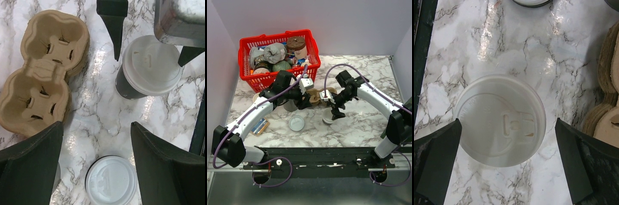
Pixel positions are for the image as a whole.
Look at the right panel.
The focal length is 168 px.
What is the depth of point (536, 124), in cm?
14.6
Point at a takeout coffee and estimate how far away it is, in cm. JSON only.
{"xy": [500, 119], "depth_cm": 14.8}
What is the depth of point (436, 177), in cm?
10.4
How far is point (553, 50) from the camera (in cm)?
25.4
